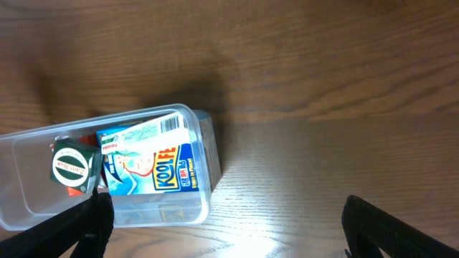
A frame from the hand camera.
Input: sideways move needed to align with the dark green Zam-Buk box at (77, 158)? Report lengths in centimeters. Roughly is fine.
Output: Close to 21 centimeters to the left.
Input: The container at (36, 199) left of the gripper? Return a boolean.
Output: true
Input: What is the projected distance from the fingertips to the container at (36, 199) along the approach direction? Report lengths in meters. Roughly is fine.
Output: Approx. 0.21 meters.
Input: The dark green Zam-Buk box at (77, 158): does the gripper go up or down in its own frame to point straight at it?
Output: In the gripper's own frame, pointing straight at the dark green Zam-Buk box at (77, 158) requires the gripper to move down.
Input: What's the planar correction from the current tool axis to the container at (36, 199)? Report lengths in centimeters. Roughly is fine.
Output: Aligning the claw with the container at (36, 199) in the gripper's frame takes 30 centimeters to the left and 18 centimeters down.
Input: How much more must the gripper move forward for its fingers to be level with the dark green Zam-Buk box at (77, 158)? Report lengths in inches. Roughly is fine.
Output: The dark green Zam-Buk box at (77, 158) is 8 inches ahead.
